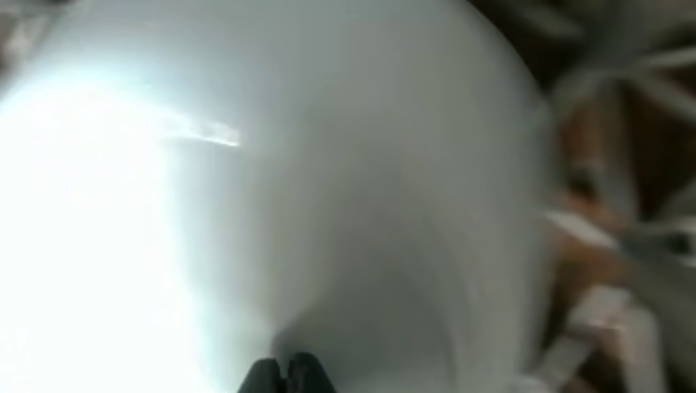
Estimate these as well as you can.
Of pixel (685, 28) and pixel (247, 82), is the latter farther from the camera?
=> no
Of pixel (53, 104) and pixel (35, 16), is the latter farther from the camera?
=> yes
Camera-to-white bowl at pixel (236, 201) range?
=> ~9.7 centimetres
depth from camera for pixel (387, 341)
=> ~10.1 centimetres
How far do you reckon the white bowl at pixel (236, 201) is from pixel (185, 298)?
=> ~1.7 centimetres
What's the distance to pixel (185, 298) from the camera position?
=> ~9.8 centimetres
